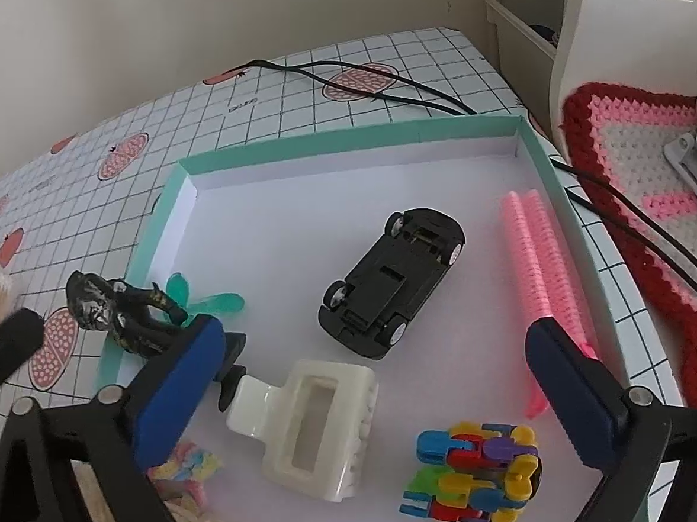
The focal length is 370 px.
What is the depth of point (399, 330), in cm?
13.6
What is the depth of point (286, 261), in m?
0.193
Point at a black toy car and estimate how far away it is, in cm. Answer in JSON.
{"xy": [392, 282], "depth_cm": 14.4}
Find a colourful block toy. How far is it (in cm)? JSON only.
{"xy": [475, 469], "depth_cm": 8.9}
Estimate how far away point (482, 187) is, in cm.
20.5
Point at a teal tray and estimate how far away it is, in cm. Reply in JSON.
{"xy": [354, 140], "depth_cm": 22.1}
